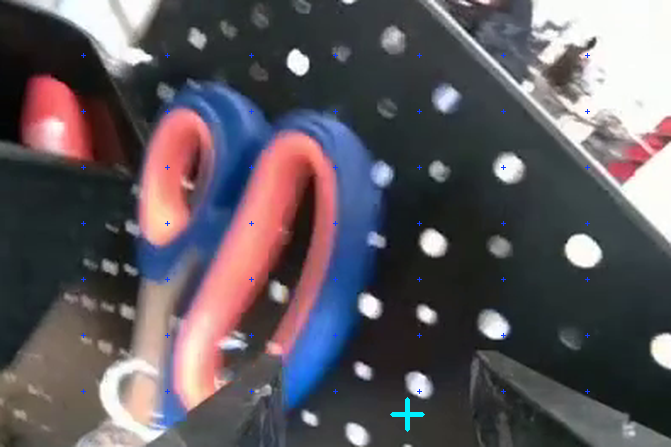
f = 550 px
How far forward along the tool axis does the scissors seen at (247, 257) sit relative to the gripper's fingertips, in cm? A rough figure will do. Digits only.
5

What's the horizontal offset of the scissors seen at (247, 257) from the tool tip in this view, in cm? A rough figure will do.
3 left

